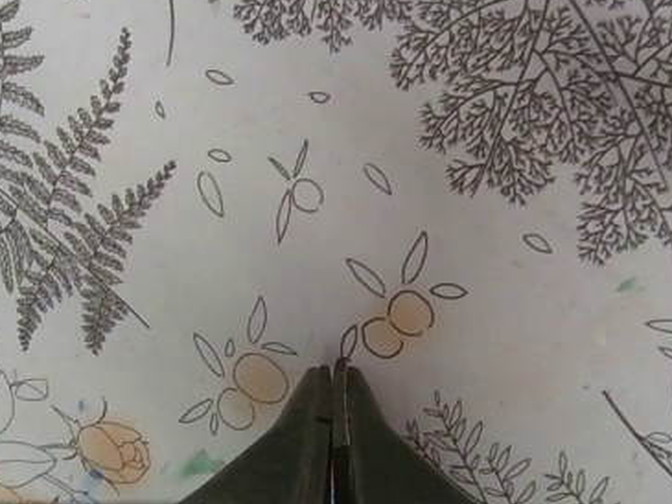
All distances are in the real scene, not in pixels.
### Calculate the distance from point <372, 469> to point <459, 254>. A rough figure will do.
6 cm

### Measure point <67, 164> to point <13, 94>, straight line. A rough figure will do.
2 cm

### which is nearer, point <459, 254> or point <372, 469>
point <372, 469>

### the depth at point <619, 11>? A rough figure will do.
13 cm

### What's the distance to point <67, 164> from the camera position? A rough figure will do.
16 cm

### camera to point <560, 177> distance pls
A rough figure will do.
13 cm

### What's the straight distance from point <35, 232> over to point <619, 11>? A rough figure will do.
13 cm

